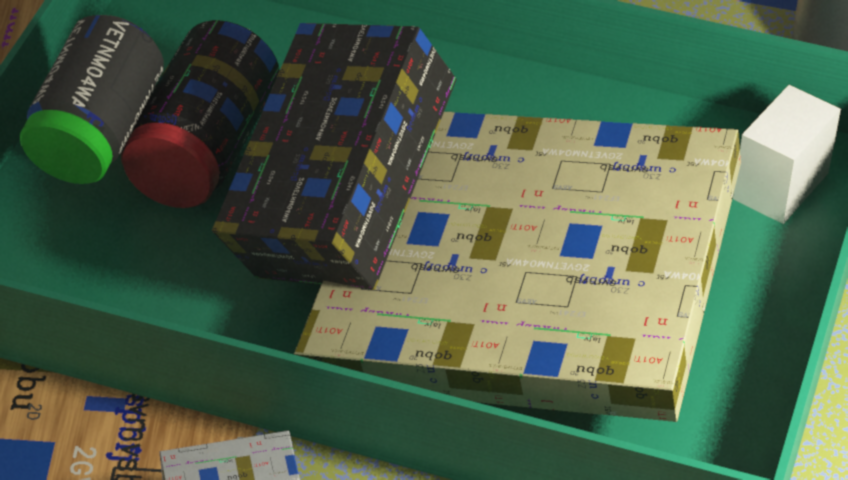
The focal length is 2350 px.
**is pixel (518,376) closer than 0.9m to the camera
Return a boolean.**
False

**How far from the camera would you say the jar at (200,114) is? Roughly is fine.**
1.6m or so.

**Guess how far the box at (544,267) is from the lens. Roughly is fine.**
Roughly 1.5m.

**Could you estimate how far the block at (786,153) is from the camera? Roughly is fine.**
1.6m, roughly.

